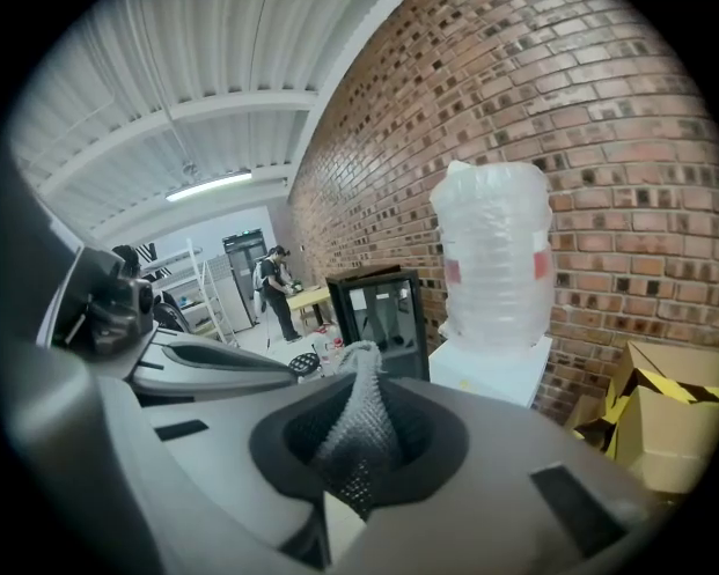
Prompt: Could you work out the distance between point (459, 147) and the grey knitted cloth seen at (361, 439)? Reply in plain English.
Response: 69.8 centimetres or so.

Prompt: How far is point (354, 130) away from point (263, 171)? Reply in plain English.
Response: It's about 222.2 centimetres.

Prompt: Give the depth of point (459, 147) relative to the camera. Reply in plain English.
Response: 41.8 centimetres, roughly.

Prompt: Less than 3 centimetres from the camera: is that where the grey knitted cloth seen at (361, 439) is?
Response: nope

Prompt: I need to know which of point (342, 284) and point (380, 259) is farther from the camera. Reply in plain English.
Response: Probably point (380, 259).

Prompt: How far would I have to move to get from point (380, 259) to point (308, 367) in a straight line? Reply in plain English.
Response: My estimate is 112.3 centimetres.

